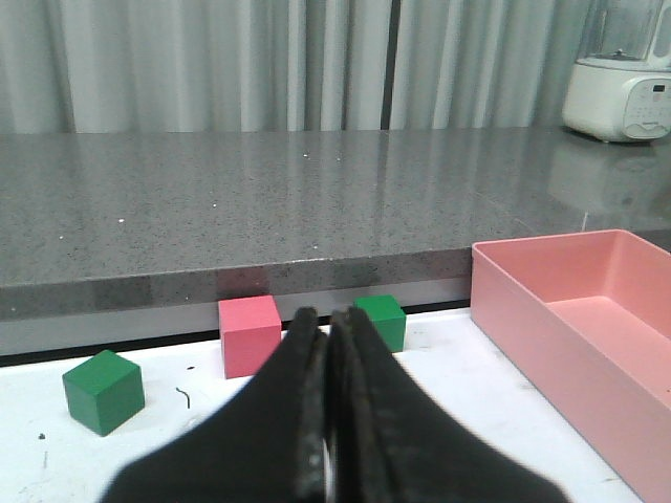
- lens-to-pixel x=518, y=246 distance: 654 mm
- camera-to-pixel x=249, y=90 distance: 1101 mm
- closest between pixel x=27, y=396 and pixel x=653, y=248: Pixel x=27, y=396
- pixel x=540, y=318 distance to camera: 516 mm
- camera-to-pixel x=457, y=331 distance: 633 mm
- lens-to-pixel x=437, y=476 distance: 61 mm
- pixel x=437, y=476 ↔ pixel x=518, y=246 distance: 633 mm
